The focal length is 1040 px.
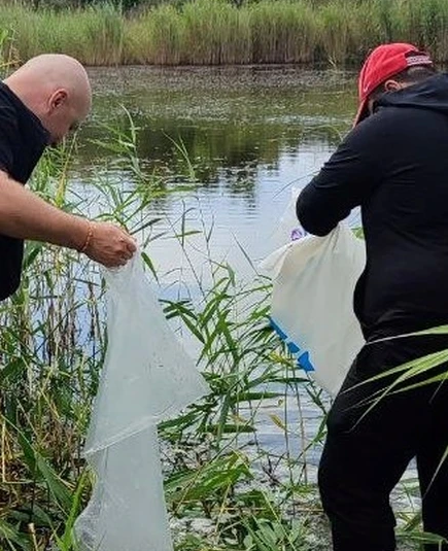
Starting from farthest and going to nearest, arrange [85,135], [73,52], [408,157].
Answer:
1. [73,52]
2. [85,135]
3. [408,157]

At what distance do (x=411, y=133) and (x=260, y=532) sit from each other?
1574 millimetres

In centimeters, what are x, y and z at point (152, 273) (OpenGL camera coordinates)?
(-31, 1, -450)

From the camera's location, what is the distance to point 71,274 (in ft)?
14.3

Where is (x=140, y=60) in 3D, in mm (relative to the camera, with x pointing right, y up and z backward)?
(-1575, 4026, -19681)

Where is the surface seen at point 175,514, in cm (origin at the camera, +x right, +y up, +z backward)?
(-18, -88, -377)

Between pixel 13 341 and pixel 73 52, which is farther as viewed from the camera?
pixel 73 52

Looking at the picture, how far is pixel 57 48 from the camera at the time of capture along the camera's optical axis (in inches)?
601

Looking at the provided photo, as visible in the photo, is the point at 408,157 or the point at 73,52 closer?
the point at 408,157

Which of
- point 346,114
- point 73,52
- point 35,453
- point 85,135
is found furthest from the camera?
point 73,52

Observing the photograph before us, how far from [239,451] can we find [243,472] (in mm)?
383

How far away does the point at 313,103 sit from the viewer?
14837 millimetres

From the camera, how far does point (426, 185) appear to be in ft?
8.56

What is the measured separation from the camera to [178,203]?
27.4 ft

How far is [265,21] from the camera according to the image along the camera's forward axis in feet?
62.2

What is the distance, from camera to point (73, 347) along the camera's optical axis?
14.2ft

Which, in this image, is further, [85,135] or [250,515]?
[85,135]

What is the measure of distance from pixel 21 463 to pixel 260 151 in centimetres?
800

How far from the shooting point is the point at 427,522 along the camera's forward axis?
289 cm

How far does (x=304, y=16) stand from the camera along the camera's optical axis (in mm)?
18870

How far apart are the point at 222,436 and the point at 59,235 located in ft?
6.28

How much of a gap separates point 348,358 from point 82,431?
130cm

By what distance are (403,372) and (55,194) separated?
2.20m
